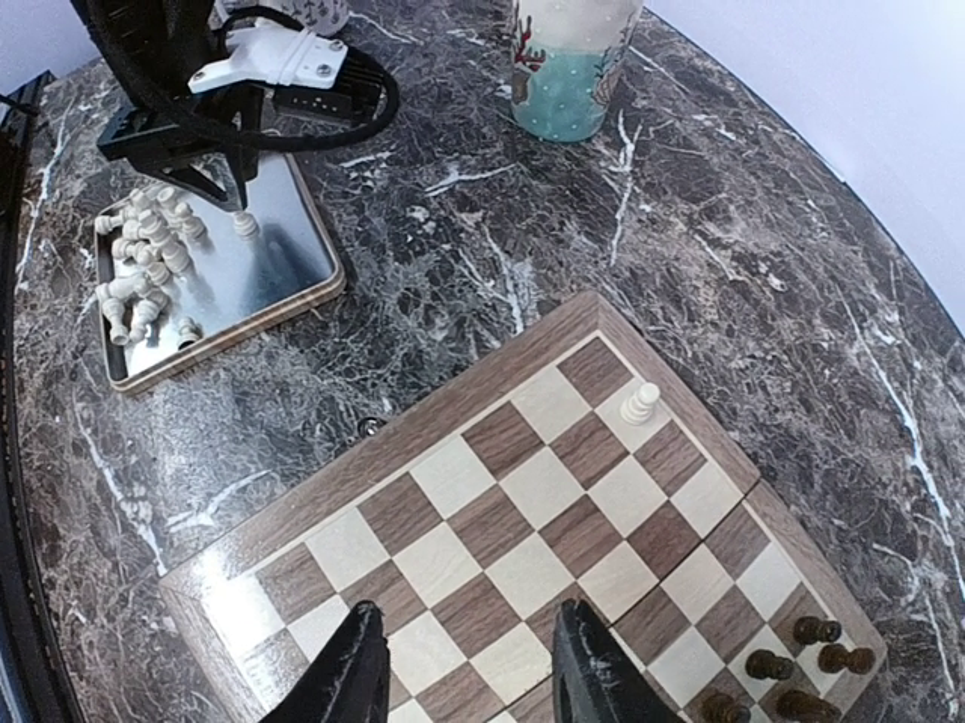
Projected onto the approach axis, the distance from the fingertips to the cream-white pawn located at (638,407) comes to 5.8in.
From the fingertips, the distance to the chessboard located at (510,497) comes to 5.7in.
Laterally, the cream-white pawn located at (638,407) lies away from the gripper tips by 3.2in right.
